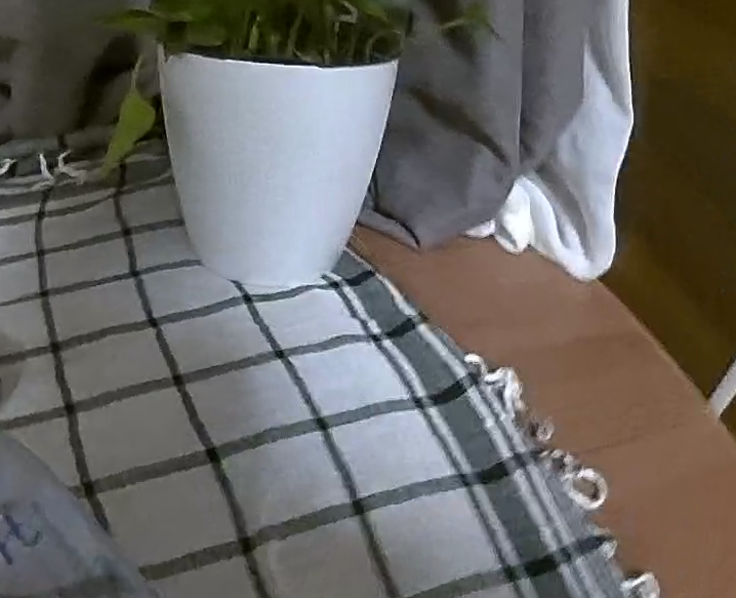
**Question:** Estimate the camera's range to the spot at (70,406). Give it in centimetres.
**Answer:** 29.0 centimetres.

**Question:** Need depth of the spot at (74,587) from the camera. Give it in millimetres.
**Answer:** 160 millimetres.

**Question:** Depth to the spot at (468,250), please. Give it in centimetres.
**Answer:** 49.4 centimetres.

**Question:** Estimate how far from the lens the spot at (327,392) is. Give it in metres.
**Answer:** 0.332 metres.

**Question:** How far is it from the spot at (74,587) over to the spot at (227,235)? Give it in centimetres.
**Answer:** 25.2 centimetres.

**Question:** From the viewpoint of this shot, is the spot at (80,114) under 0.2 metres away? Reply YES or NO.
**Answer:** NO.

